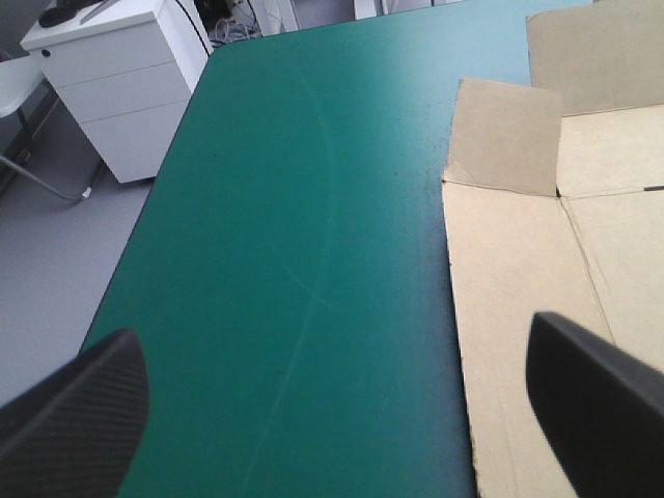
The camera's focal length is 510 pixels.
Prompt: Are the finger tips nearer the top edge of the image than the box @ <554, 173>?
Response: No.

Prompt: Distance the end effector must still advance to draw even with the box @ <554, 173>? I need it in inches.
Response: About 12.2 inches.

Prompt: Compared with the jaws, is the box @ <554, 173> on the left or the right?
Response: Right.

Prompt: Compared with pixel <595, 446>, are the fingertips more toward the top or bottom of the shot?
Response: Top.

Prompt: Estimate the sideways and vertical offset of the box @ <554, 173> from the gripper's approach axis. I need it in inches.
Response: Right by 7.4 inches and down by 1.6 inches.

